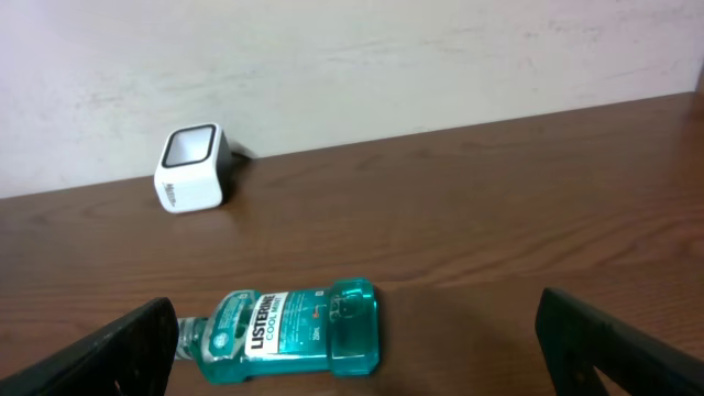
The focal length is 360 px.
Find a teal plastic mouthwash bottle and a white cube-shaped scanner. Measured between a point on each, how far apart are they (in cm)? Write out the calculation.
Teal plastic mouthwash bottle: at (301, 330), depth ≈ 25.1 cm
White cube-shaped scanner: at (194, 168), depth ≈ 47.1 cm
Gap across the image ≈ 21.6 cm
Depth gap = 47.1 - 25.1 = 22.0 cm
Total distance = √(gap across the image² + depth gap²) = √(21.6² + 22.0²) = 30.8 cm
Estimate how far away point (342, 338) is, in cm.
24.3
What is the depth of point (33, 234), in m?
0.52
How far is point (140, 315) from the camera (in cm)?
8.2
